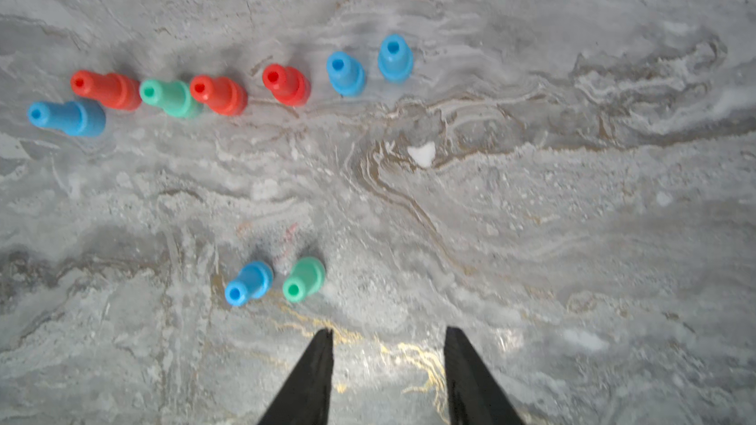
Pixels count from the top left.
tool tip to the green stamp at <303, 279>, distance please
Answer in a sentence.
The gap from the gripper tips to the green stamp at <303, 279> is around 5.3 inches.
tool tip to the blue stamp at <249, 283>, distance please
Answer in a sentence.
The gap from the gripper tips to the blue stamp at <249, 283> is around 6.4 inches.
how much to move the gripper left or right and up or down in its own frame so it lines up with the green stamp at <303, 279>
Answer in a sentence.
The alignment correction needed for the green stamp at <303, 279> in the end effector's frame is 2.5 inches left and 2.7 inches down.
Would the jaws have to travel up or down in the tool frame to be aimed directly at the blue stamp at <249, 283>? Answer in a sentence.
In the gripper frame, pointing straight at the blue stamp at <249, 283> requires the gripper to move down.
